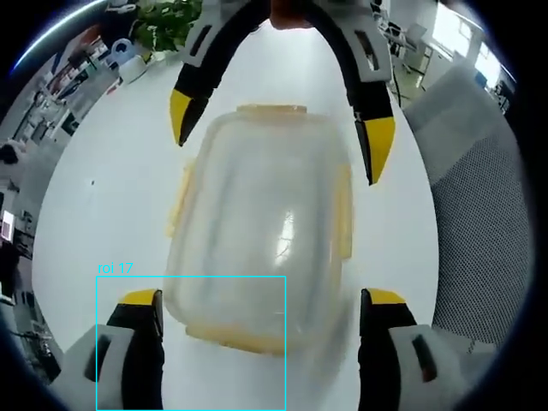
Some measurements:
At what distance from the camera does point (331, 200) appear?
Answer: 18.2 cm.
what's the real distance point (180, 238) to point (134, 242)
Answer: 7.8 cm.
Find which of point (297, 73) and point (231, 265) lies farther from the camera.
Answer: Point (297, 73).
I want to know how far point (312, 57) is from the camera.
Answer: 31.1 cm.
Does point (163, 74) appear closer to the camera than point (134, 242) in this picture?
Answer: No.
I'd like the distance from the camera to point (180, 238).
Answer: 18.3 cm.
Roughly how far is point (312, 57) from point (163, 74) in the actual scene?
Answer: 45.8 cm.
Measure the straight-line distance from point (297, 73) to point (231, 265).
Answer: 35.0 cm.
